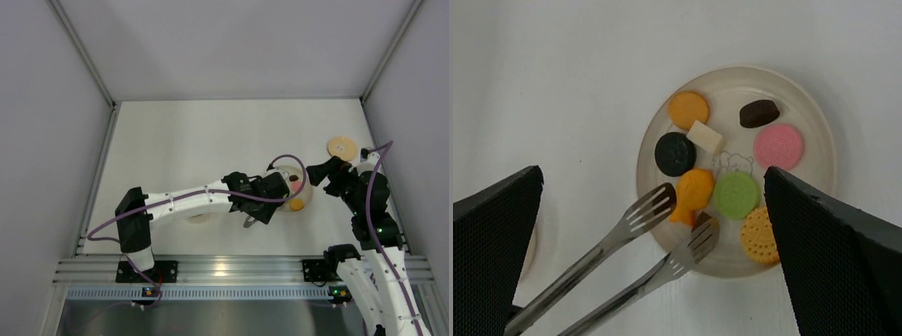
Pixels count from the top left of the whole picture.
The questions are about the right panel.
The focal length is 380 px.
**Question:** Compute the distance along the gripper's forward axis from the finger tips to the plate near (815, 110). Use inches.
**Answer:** 5.2

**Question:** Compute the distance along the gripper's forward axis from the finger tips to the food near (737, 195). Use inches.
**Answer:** 3.6

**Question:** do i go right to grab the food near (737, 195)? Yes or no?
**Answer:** yes

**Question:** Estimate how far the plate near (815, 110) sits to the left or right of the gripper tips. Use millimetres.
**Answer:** 136 right

